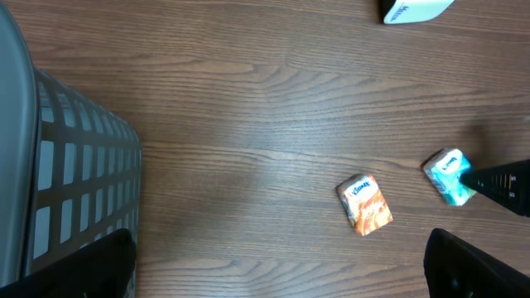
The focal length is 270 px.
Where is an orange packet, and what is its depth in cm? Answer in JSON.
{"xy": [363, 201], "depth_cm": 37.5}
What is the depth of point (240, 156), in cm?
39.1
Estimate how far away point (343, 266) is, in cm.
40.3
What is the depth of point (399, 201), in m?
0.411
